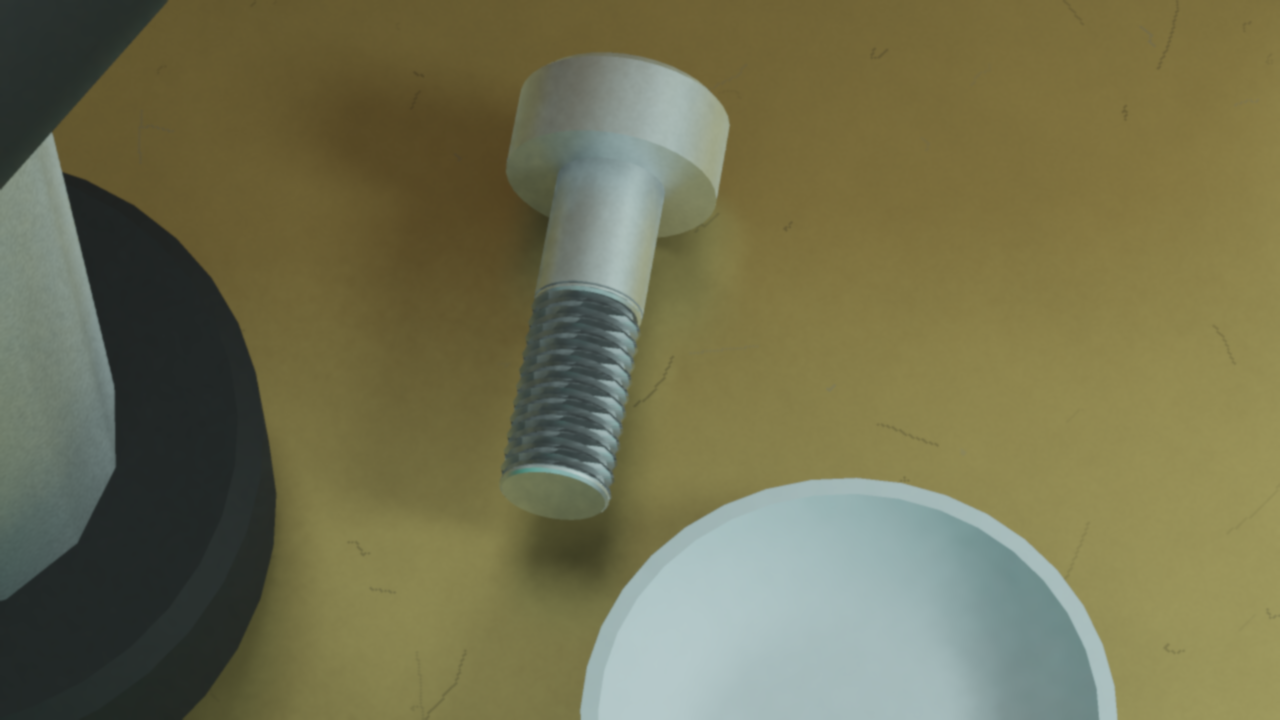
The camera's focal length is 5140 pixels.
1. From where this photo was taken, how far away is the point at (65, 650)? Reply in plain English.
The distance from the camera to the point at (65, 650) is 0.859 meters.
2. Looking at this photo, what's the depth of the bolt at (607, 214)? Reply in plain English.
Seen from the camera, the bolt at (607, 214) lies at a depth of 0.902 meters.
3. Next, the distance between the bolt at (607, 214) and the point at (636, 365). Reply in plain English.
The bolt at (607, 214) and the point at (636, 365) sit about 0.033 meters from each other.
4. Judging from the image, how far is the point at (1246, 717) from the point at (587, 539)? Reply in plain English.
Measured point to point, the point at (1246, 717) and the point at (587, 539) are 0.119 meters apart.
5. Depth of the point at (1246, 717) from the viewer? Reply in plain English.
The camera sees the point at (1246, 717) at a depth of 0.887 meters.
6. Tell me the distance from the viewpoint to the point at (587, 539). Reply in plain English.
The range from the camera to the point at (587, 539) is 0.905 meters.
7. The point at (861, 333) is how far from the camera? Reply in plain English.
Seen from the camera, the point at (861, 333) lies at a depth of 0.923 meters.
8. quick q: the point at (126, 383) under 0.5 meters from the cam?
no
